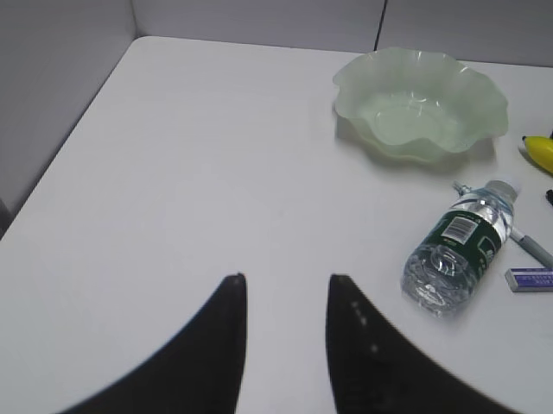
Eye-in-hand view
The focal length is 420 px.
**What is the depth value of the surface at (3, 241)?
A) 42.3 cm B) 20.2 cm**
A

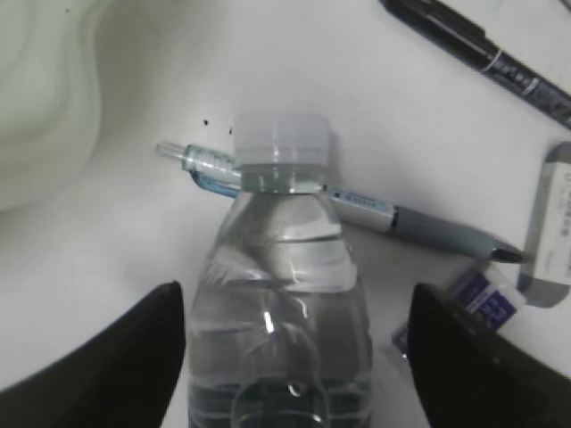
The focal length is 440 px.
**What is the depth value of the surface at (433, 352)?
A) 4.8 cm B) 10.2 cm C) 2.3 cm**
B

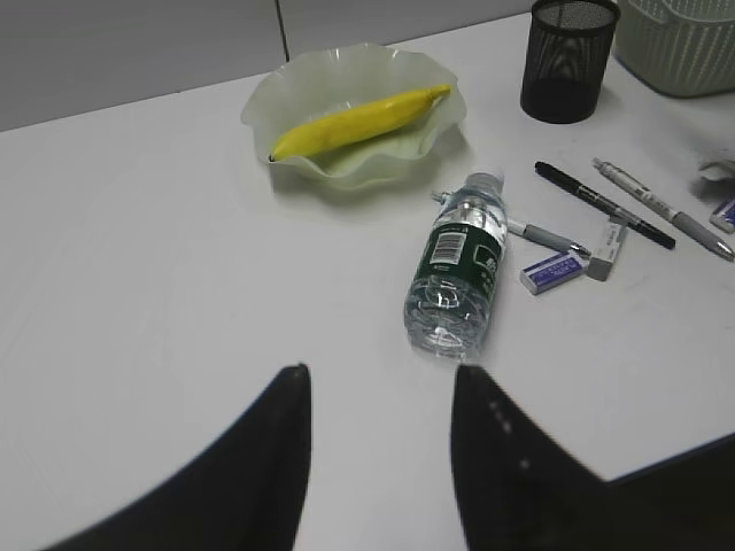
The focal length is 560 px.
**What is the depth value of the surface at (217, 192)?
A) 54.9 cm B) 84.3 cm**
A

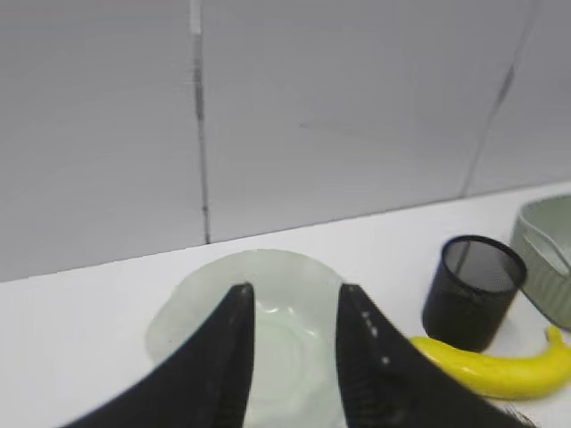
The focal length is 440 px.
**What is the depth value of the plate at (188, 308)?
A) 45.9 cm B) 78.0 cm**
A

